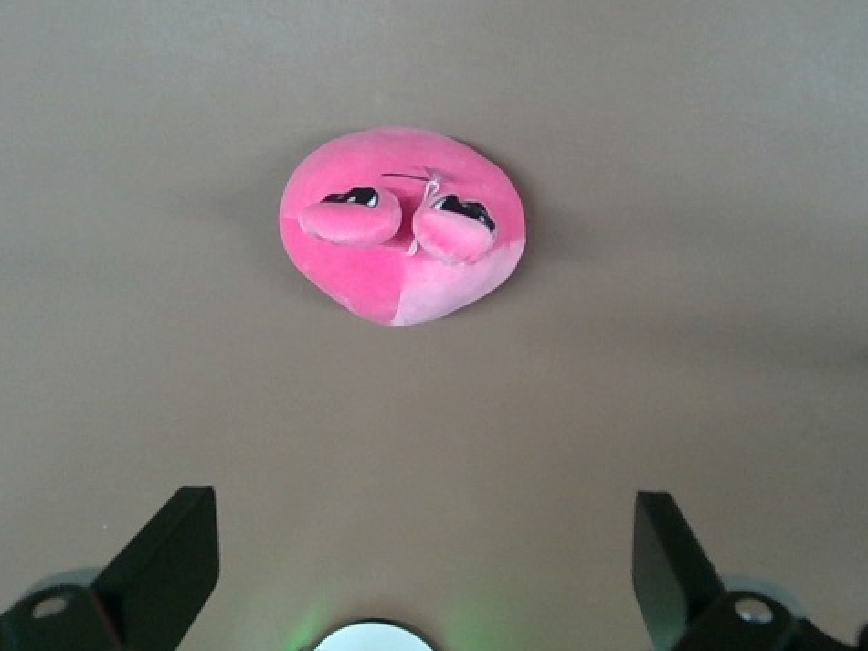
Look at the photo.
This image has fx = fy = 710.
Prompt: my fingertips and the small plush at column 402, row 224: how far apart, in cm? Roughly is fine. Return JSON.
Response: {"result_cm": 32}

